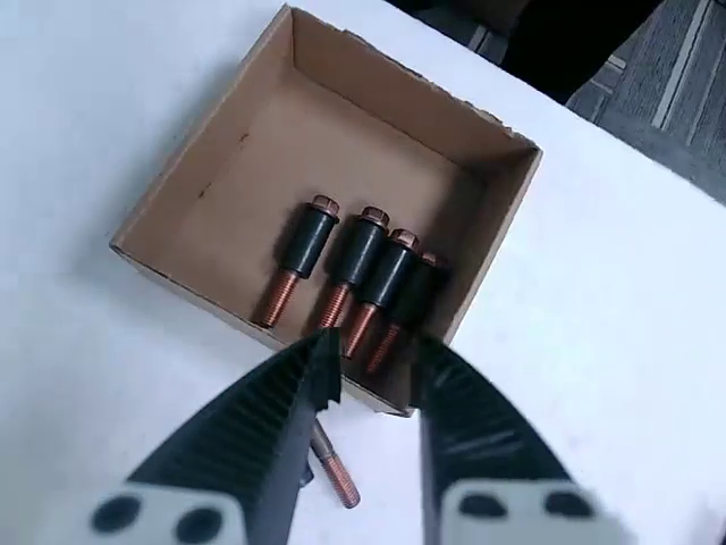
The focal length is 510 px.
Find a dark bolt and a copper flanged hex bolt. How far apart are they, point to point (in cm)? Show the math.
Dark bolt: at (414, 300), depth ≈ 27.4 cm
Copper flanged hex bolt: at (319, 218), depth ≈ 27.4 cm
Gap across the image ≈ 6.7 cm
Depth gap = 27.4 - 27.4 = 0.0 cm
Total distance = sqrt(gap across the image^2 + depth gap^2) = sqrt(6.7^2 + 0.0^2) = 6.7 cm
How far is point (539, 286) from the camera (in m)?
0.31
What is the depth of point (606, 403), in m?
0.30
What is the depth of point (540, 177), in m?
0.32
